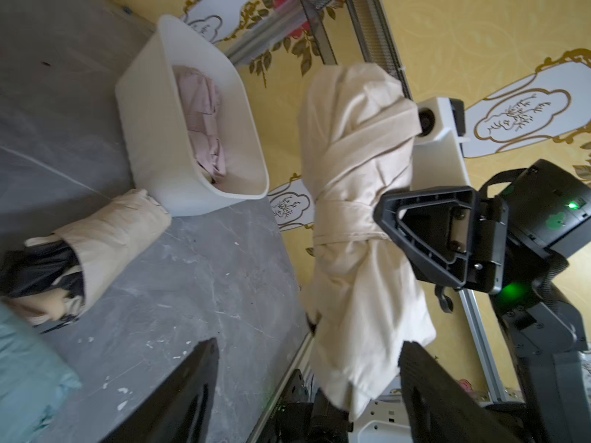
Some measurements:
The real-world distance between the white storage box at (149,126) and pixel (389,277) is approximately 34.9 cm.
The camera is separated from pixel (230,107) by 45.3 cm.
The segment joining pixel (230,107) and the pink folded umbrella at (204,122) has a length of 7.2 cm.
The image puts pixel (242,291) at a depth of 49.8 cm.
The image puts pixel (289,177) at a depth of 72.0 cm.
